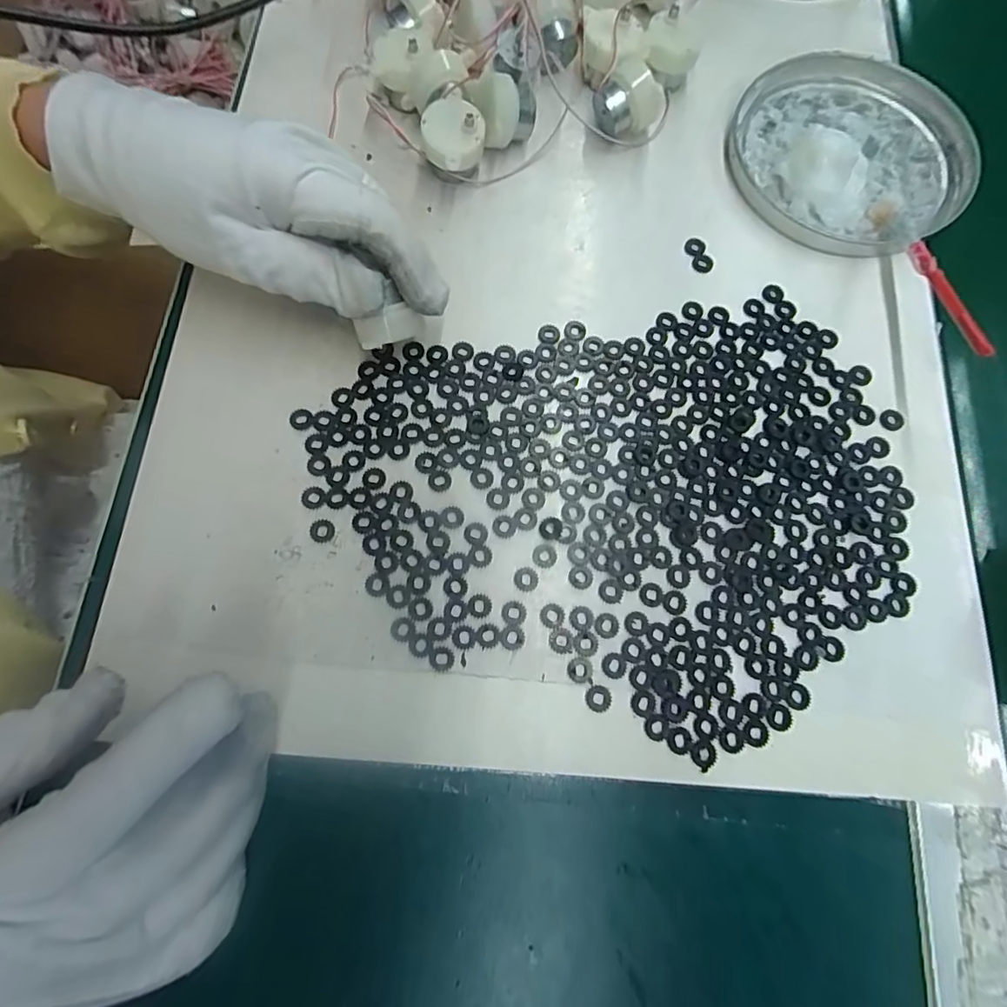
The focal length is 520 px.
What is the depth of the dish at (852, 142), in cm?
28.7
